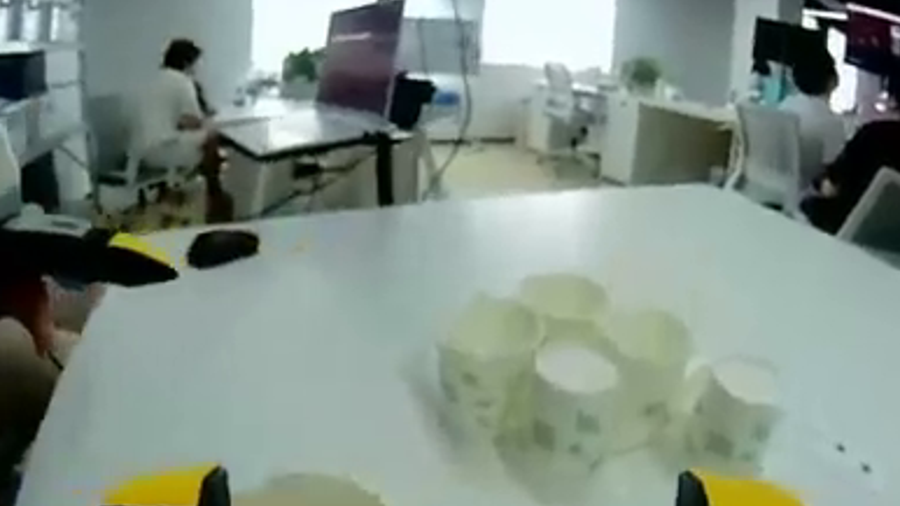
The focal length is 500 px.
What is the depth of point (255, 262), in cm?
59.3
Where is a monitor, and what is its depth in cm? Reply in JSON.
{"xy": [357, 71], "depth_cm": 93.4}
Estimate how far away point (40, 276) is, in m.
0.241
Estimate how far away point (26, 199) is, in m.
2.363
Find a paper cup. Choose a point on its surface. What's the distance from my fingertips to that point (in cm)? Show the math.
Where the fingertips would meet: pixel (490, 455), depth ~ 12.8 cm
Paper cup: pixel (488, 350), depth ~ 32.3 cm
Forward = object depth - fingertip depth = 32.3 - 12.8 = 19.5 cm
Right of the fingertips ~ 1.5 cm
Down from the fingertips ~ 0.9 cm
Total distance = sqrt(forward**2 + right**2 + down**2) = sqrt(19.5**2 + 1.5**2 + 0.9**2) = 19.6 cm
